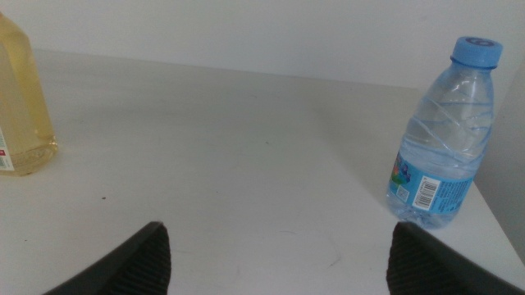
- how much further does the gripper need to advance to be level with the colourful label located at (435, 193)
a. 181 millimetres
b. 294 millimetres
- a
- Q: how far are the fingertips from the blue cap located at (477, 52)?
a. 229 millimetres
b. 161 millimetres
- a
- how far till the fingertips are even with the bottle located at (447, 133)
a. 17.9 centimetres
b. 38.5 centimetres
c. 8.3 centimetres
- a
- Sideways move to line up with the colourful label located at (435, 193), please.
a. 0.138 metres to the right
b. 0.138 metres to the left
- a
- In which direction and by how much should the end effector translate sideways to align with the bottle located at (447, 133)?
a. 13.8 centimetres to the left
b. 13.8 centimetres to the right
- b
